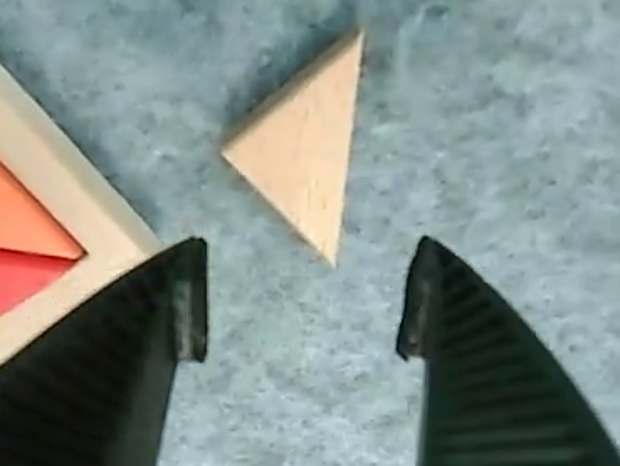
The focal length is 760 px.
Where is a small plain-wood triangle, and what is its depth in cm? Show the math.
Pixel: (304, 142)
Edges: (231, 132), (351, 146)
Size in pixels = sqrt((351 - 231)^2 + (146 - 132)^2) = 121 px
Actual size ≈ 2.3 cm
Depth = focal length * actual size / size in pixels = 760 * 2.3 / 121 = 14.4 cm
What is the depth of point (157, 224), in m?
0.160
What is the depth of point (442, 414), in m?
0.088
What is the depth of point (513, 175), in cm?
15.3
